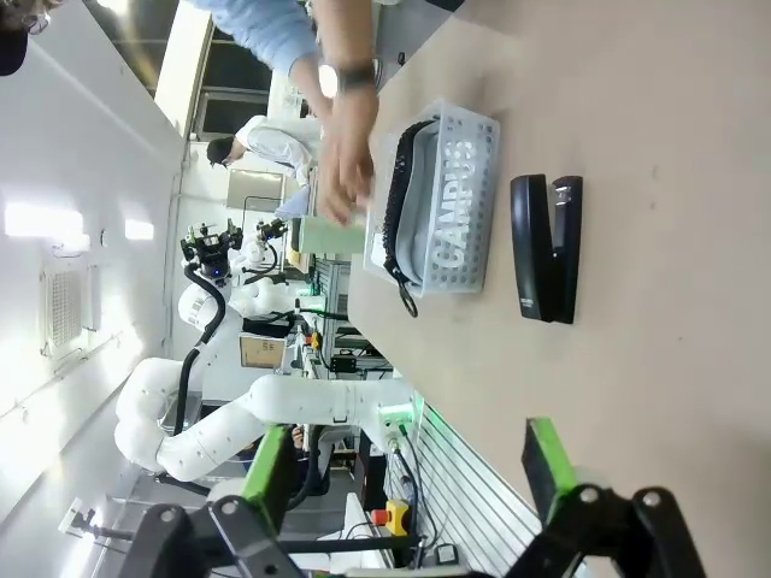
(1) How long is the black stapler at pixel (545,264) in actual size, in centimetres? Number only.
Solution: 10.2
(2) At what distance from the camera does the black stapler at pixel (545,264) appear, in centimetres? Number only.
Solution: 31.7
